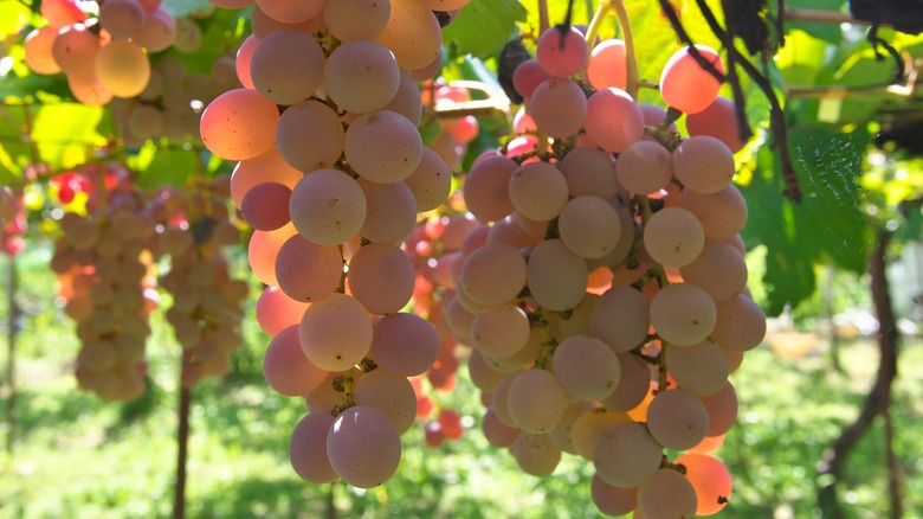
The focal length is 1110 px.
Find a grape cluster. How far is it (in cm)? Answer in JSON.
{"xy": [108, 288], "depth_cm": 59.7}
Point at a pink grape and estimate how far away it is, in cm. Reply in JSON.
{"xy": [363, 447], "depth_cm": 25.6}
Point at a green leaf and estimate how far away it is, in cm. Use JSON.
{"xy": [812, 217], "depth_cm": 40.1}
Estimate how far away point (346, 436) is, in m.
0.26
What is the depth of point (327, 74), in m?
0.26
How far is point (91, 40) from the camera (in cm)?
40.2
